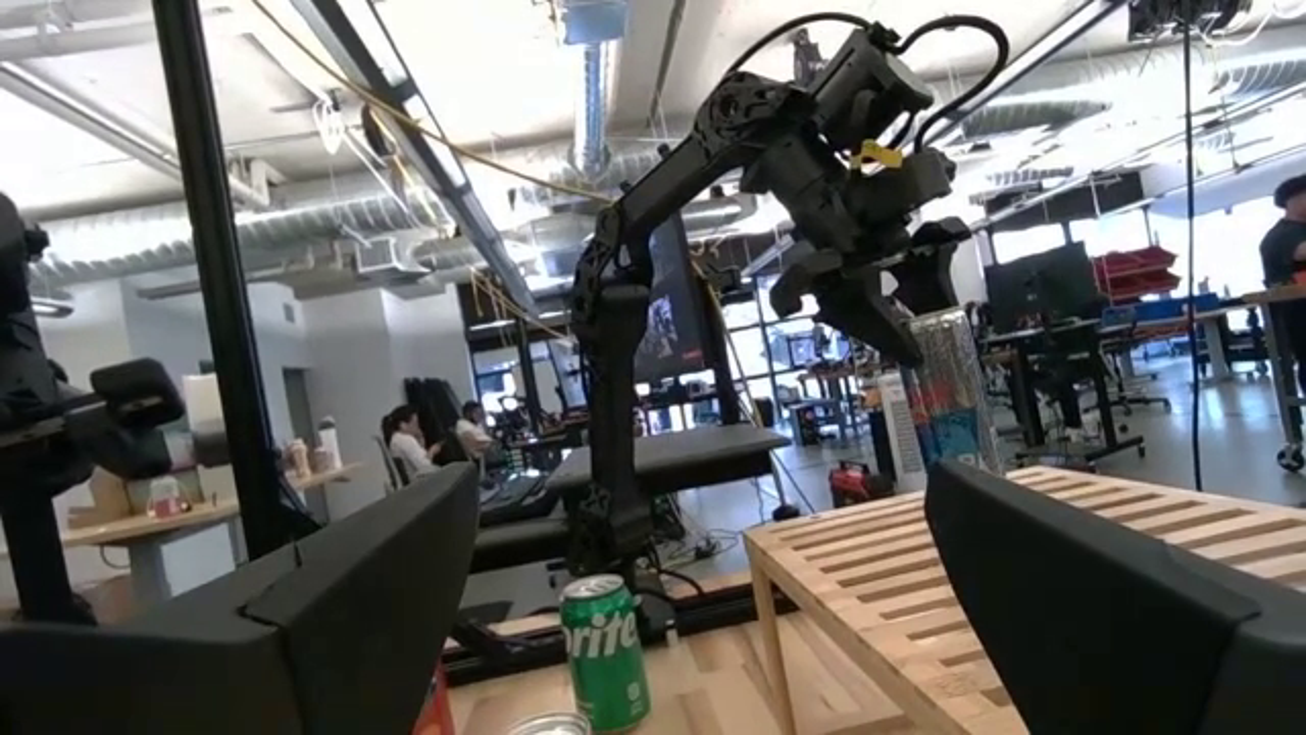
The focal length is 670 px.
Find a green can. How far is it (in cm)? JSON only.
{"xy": [605, 654], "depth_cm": 55.9}
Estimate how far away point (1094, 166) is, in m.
5.368
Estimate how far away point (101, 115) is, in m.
3.191
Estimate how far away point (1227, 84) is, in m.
4.754
